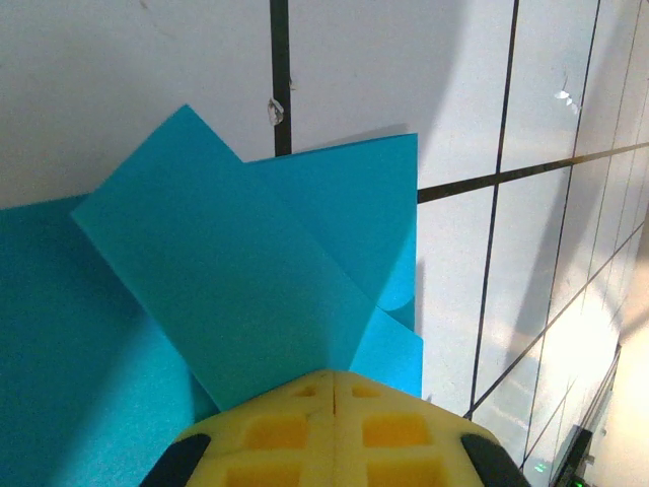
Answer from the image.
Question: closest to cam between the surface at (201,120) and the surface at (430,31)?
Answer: the surface at (201,120)

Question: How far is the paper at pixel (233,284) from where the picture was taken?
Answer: 7 centimetres

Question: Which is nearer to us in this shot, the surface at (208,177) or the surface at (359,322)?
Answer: the surface at (208,177)

